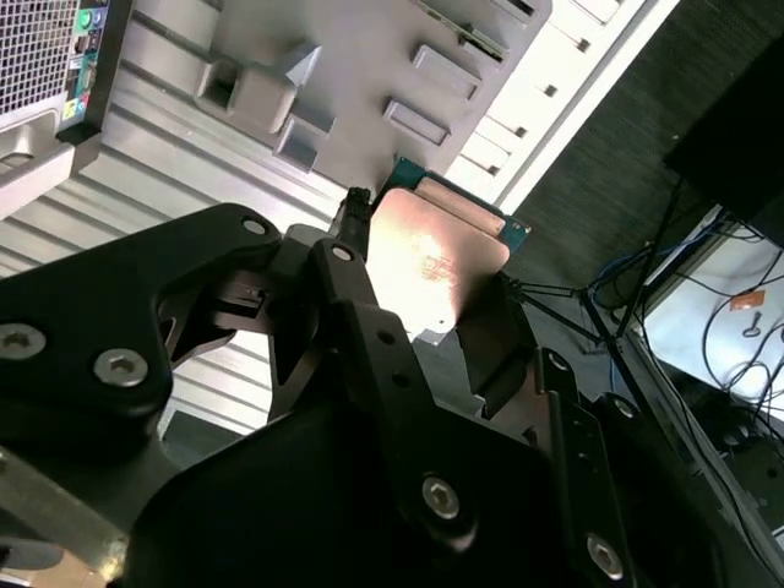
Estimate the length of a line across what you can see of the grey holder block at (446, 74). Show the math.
True size ≈ 5.6 cm
Endpoints: (416, 54), (475, 93)
Apparent size = √((475 - 416)² + (93 - 54)²) = 71 px
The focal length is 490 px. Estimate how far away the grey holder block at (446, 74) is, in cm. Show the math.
Depth = focal length · true size / apparent size = 490 · 5.6 / 71 = 38.6 cm
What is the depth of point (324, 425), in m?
0.07
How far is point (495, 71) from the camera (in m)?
0.38
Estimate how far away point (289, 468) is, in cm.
6.5
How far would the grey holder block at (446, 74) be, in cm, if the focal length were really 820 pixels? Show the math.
Depth = focal length · true size / apparent size = 820 · 5.6 / 71 = 64.7 cm
